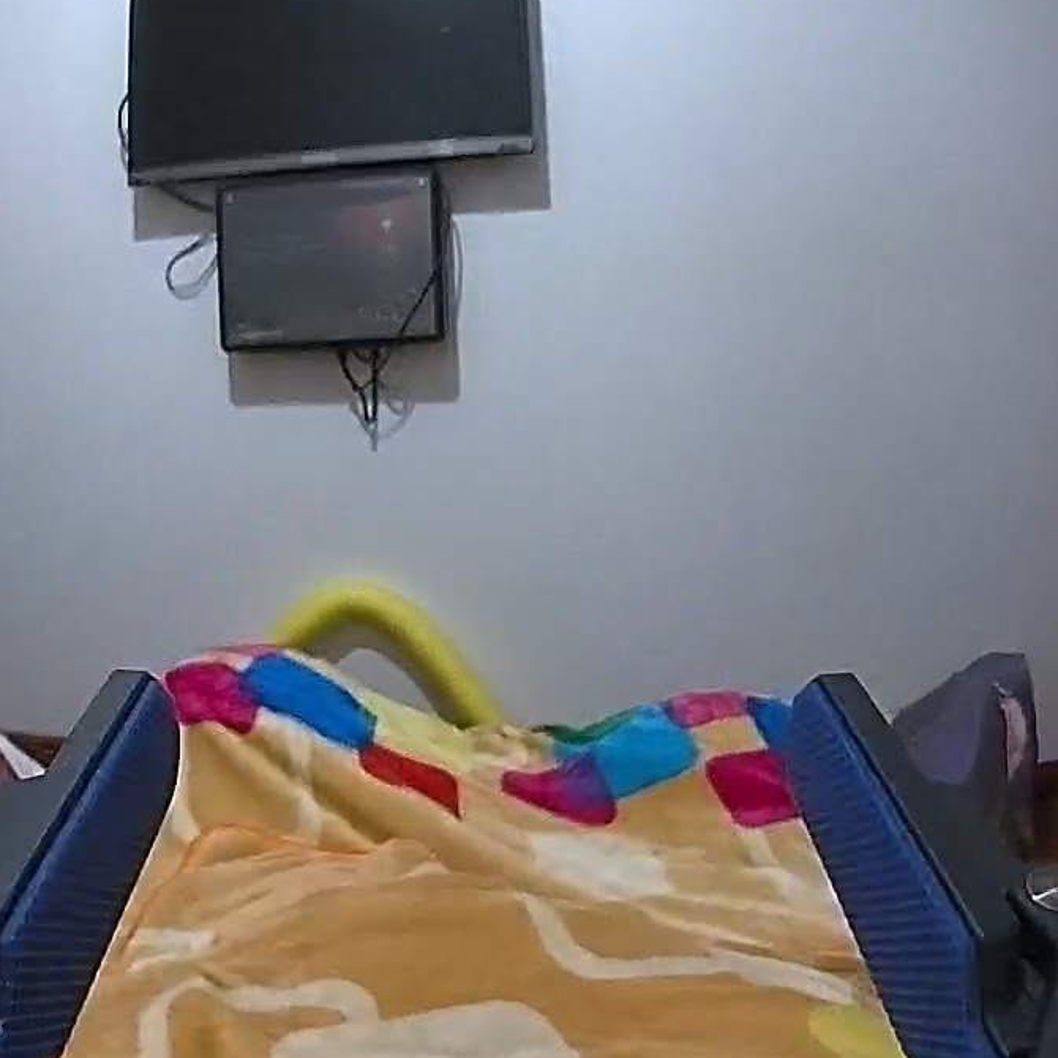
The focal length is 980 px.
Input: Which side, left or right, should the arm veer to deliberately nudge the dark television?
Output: Left
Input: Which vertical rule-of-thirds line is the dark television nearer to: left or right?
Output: Left
